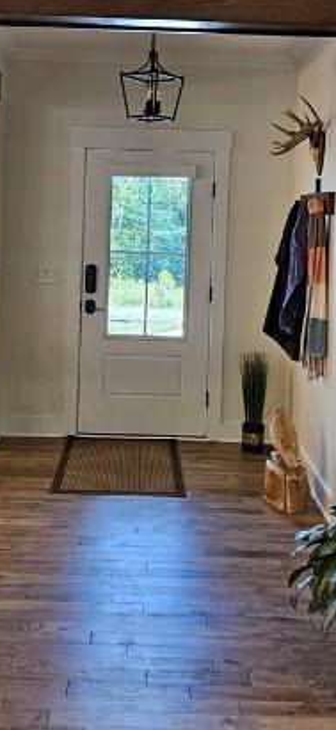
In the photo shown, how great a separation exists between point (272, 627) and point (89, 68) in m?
3.91

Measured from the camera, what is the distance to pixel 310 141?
17.3 ft

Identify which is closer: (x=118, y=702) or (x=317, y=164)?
(x=118, y=702)

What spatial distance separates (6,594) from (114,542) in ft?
2.42

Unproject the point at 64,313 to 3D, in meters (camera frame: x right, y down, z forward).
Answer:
(-0.68, -0.34, 6.36)

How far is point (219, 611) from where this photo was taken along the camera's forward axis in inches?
146

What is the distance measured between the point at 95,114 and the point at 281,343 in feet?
6.53

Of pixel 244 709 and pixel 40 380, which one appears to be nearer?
pixel 244 709

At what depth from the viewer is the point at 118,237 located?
6300 mm

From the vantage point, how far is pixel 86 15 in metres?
3.12

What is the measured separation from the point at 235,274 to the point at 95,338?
102cm

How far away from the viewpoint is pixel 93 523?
469 cm

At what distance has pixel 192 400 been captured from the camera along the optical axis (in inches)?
255

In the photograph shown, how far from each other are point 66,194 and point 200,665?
12.2 ft

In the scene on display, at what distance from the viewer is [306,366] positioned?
17.3 ft

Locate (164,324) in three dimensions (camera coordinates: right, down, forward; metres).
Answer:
(-0.02, -0.27, 6.39)

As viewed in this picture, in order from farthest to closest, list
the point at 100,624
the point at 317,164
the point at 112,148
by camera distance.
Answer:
the point at 112,148
the point at 317,164
the point at 100,624

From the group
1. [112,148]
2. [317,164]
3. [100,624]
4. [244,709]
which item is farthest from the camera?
[112,148]

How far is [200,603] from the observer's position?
3.79 metres

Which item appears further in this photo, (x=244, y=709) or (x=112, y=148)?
(x=112, y=148)

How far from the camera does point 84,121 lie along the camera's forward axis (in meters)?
6.19

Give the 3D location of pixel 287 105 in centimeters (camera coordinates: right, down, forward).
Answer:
(78, -169, 618)

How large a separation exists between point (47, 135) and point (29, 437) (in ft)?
6.49
